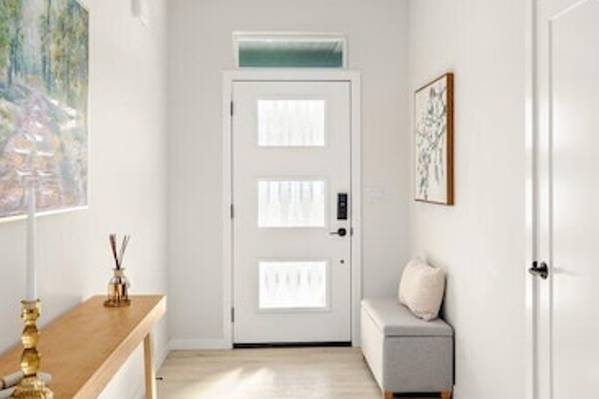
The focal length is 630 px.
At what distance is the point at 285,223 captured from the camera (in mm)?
4863

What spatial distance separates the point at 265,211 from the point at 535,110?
2.65 metres

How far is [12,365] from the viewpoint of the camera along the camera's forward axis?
1680mm

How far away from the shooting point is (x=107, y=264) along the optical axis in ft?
9.62

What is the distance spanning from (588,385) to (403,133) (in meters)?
2.94

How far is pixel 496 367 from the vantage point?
3.12 meters

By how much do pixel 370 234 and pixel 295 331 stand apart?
0.93 m

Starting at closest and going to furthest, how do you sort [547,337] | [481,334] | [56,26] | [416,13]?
[56,26] < [547,337] < [481,334] < [416,13]

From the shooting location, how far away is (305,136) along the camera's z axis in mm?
4824

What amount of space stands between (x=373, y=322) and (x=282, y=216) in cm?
118

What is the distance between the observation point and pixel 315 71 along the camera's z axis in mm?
4787

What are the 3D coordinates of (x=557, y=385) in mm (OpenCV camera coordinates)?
(964, 690, 2442)

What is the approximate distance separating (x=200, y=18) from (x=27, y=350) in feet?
12.4

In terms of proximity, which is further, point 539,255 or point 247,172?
point 247,172

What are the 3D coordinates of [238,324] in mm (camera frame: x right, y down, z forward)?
(-464, 936, 4885)

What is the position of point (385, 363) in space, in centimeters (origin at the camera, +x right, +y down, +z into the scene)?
(50, 95, 378)

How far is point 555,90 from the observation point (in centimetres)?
236

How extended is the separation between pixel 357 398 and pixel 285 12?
2.81 metres

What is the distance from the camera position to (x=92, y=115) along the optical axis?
265cm

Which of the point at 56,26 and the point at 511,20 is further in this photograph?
the point at 511,20

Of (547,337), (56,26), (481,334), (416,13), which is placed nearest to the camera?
(56,26)

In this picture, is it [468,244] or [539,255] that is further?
[468,244]

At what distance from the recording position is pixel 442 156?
3820 mm
